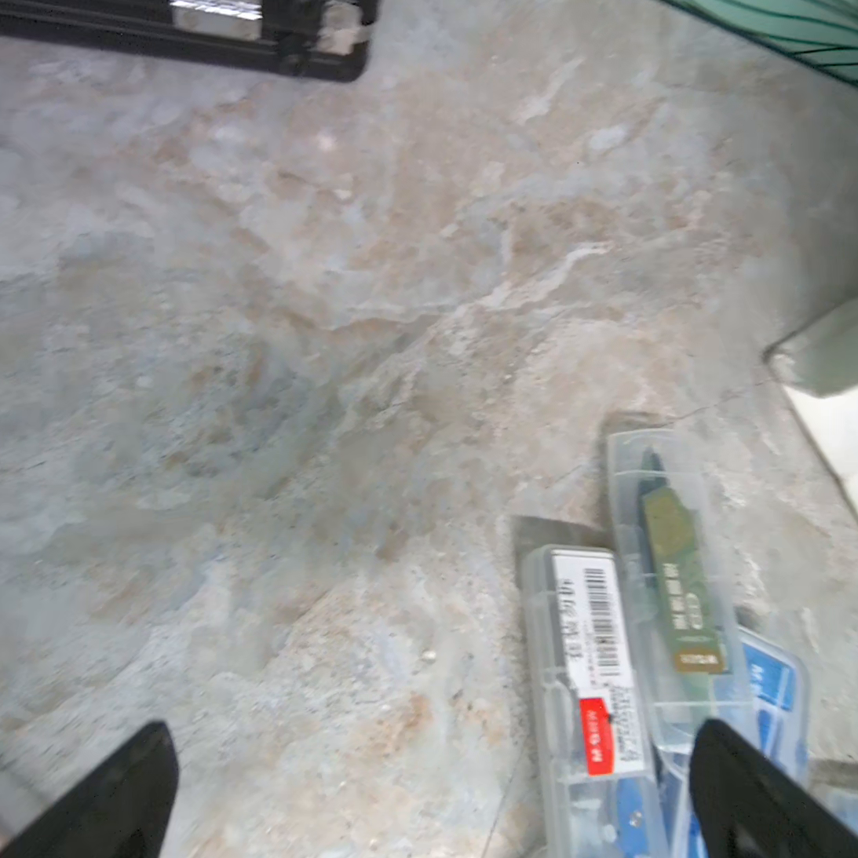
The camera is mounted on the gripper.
How close are the fingertips to the barcode label at pixel (592, 626), distance-wise? Use a full sentence.

The barcode label at pixel (592, 626) is located 13.7 cm from the end effector's fingertips.

